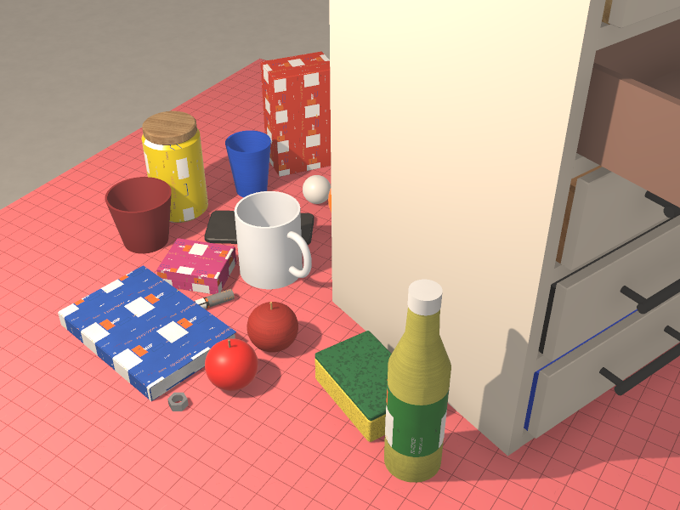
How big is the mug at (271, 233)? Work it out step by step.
Real size ≈ 12.8 cm
Edge pixels: (268, 191), (277, 288)
Size in the image = √((277 - 268)² + (288 - 191)²) = 97 px
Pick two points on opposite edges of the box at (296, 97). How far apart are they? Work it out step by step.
Real size ≈ 17.6 cm
Edge pixels: (294, 56), (301, 171)
Size in the image = √((301 - 294)² + (171 - 56)²) = 115 px
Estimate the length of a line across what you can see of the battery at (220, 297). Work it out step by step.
Real size ≈ 4.6 cm
Edge pixels: (199, 305), (233, 293)
Size in the image = √((233 - 199)² + (305 - 293)²) = 36 px
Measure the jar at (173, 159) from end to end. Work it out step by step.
Real size ≈ 15.9 cm
Edge pixels: (167, 111), (181, 222)
Size in the image = √((181 - 167)² + (222 - 111)²) = 112 px
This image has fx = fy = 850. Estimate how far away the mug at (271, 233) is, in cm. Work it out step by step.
Distance from the camera = focal length × real size / size in the image = 850 × 12.8 / 97 = 112.2 cm
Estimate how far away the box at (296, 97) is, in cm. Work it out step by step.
Distance from the camera = focal length × real size / size in the image = 850 × 17.6 / 115 = 130.1 cm
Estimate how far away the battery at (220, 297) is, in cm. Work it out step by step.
Distance from the camera = focal length × real size / size in the image = 850 × 4.6 / 36 = 108.6 cm
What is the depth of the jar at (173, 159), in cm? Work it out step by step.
Distance from the camera = focal length × real size / size in the image = 850 × 15.9 / 112 = 120.7 cm
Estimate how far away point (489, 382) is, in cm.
87.5
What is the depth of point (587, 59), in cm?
63.2
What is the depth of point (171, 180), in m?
1.186
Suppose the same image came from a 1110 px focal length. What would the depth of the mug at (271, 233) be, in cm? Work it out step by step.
Distance from the camera = focal length × real size / size in the image = 1110 × 12.8 / 97 = 146.5 cm
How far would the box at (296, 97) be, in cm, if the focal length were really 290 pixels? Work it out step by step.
Distance from the camera = focal length × real size / size in the image = 290 × 17.6 / 115 = 44.4 cm
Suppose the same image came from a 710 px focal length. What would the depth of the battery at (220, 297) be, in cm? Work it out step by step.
Distance from the camera = focal length × real size / size in the image = 710 × 4.6 / 36 = 90.7 cm
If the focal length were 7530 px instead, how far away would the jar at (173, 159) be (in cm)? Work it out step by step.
Distance from the camera = focal length × real size / size in the image = 7530 × 15.9 / 112 = 1069.0 cm
